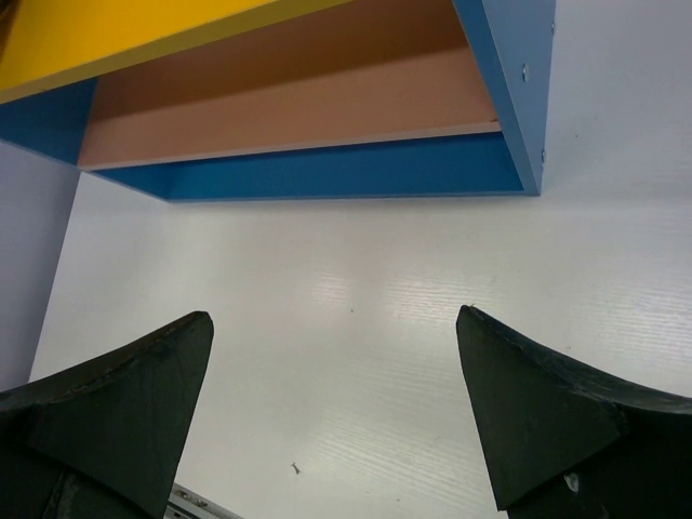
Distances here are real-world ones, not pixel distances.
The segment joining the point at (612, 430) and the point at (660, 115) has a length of 37.7 cm.
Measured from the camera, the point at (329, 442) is 42.4 cm away.
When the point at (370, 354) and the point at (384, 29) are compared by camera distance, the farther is the point at (370, 354).
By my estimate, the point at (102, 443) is 8.3 cm from the camera.
